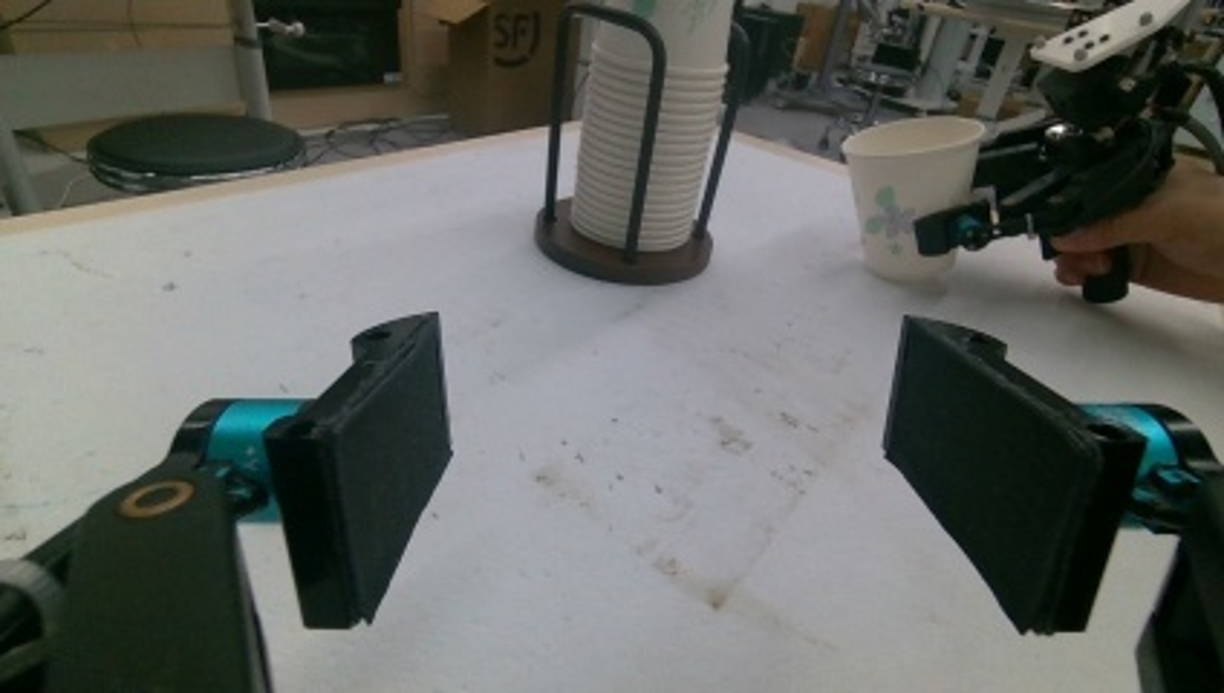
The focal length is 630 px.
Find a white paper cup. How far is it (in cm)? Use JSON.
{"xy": [910, 157], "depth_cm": 34.9}
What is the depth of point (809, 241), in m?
0.43
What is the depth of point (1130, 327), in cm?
38.6
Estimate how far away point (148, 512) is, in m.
0.06
